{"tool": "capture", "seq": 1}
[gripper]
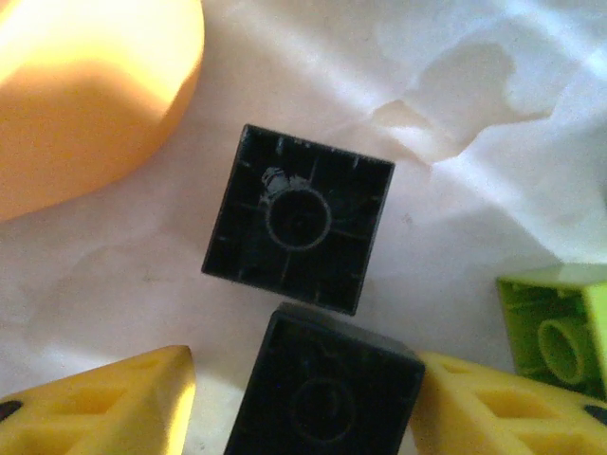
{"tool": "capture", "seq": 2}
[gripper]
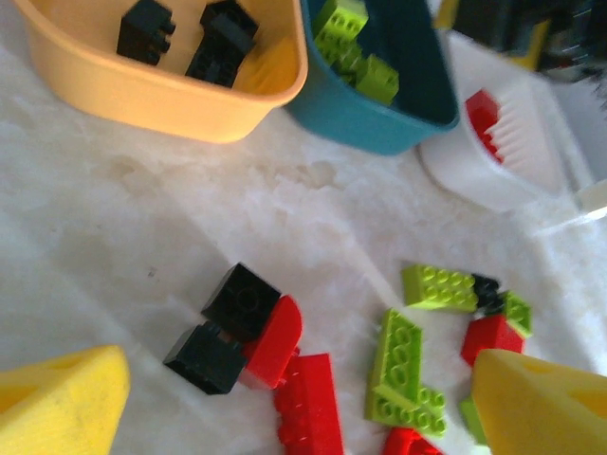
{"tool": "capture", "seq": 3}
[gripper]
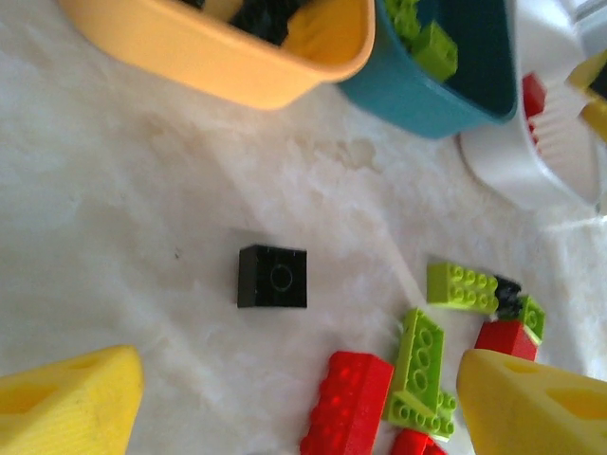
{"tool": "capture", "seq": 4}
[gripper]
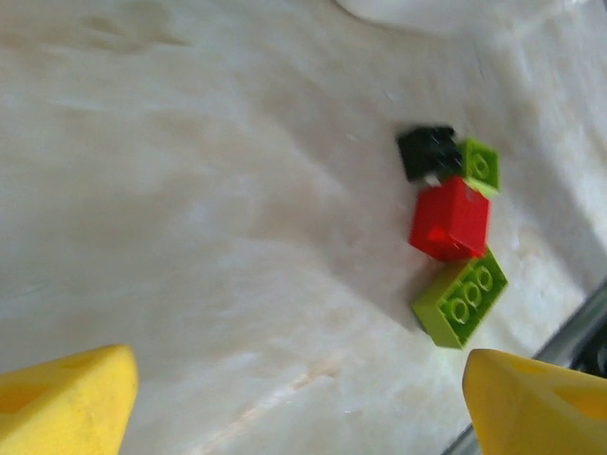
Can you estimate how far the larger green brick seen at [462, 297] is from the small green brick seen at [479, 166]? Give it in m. 0.093 meters
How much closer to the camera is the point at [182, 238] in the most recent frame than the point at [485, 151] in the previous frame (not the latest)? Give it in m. 0.158 meters
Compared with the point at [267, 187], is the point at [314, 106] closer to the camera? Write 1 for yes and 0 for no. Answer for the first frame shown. 0
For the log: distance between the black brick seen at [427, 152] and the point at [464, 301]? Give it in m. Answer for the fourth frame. 0.094 meters
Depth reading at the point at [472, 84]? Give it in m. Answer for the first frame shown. 0.099 meters
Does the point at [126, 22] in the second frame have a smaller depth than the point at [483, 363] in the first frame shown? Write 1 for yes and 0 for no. 0
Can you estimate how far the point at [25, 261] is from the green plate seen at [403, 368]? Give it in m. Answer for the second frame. 0.233 meters
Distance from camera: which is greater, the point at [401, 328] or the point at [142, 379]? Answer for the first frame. the point at [401, 328]
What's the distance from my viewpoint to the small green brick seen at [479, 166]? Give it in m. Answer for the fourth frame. 0.253 meters
